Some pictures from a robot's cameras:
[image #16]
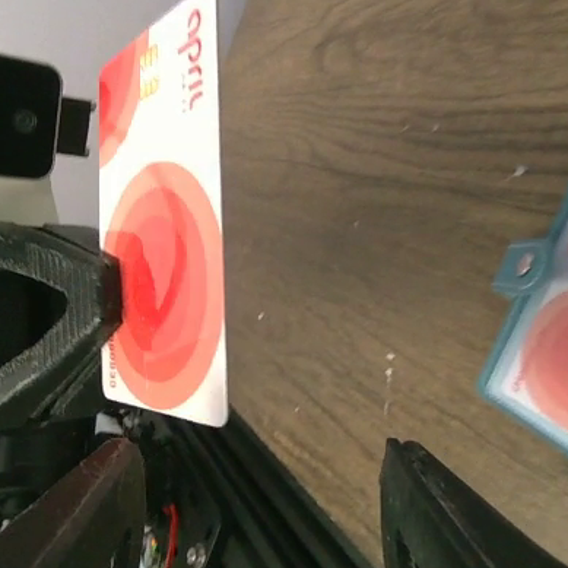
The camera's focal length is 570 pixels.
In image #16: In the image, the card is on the left.
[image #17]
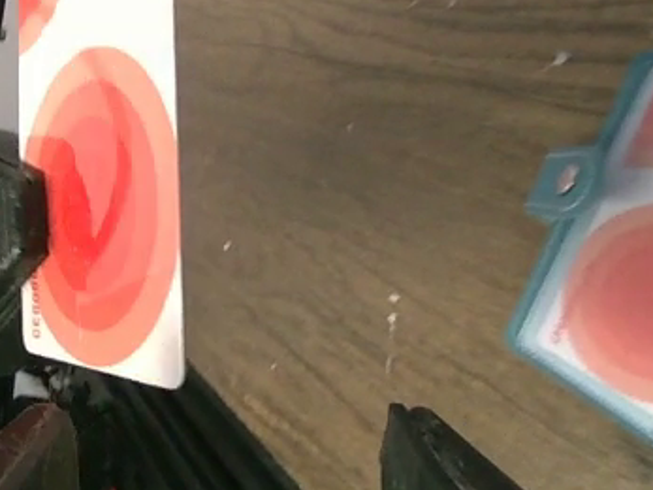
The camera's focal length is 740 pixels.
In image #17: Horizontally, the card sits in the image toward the left.
